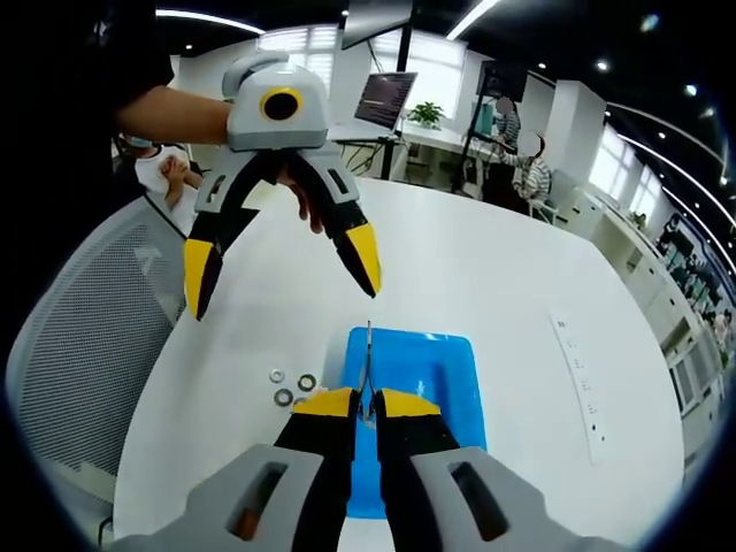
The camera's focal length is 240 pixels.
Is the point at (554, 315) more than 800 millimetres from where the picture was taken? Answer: No.
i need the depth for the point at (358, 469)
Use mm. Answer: About 167 millimetres.
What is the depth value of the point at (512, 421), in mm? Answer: About 210 millimetres.
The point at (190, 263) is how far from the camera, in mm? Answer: About 125 millimetres.
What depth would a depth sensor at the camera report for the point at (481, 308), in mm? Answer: About 340 millimetres.
